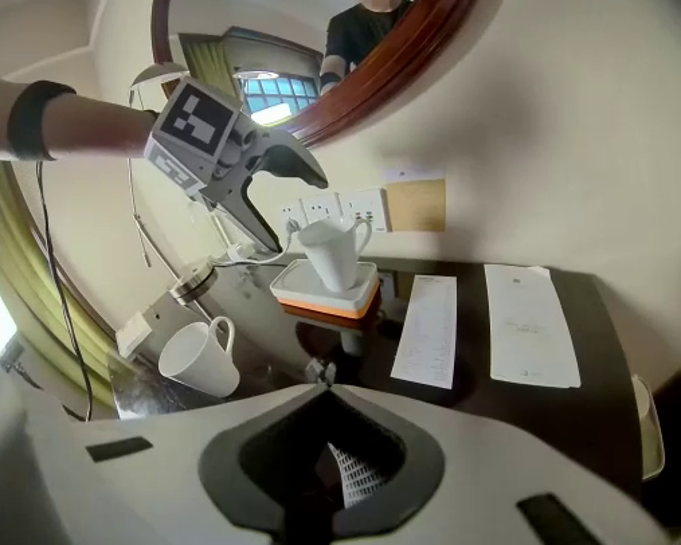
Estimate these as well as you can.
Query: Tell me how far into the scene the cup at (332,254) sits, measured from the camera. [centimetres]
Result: about 25.6 cm
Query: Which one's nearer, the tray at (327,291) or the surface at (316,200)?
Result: the tray at (327,291)
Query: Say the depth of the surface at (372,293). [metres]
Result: about 0.322 m
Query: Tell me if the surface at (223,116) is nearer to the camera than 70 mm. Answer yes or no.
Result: no
